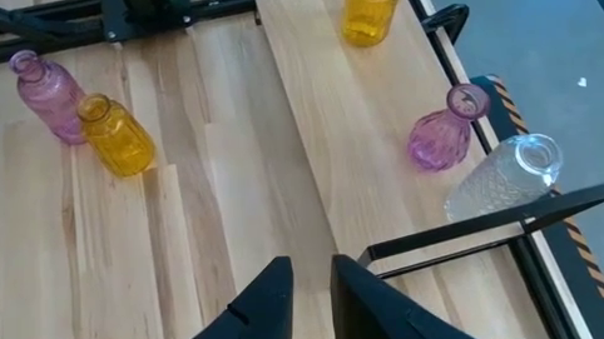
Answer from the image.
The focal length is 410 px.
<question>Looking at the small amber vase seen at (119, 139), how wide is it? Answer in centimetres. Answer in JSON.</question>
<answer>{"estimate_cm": 5.7}</answer>
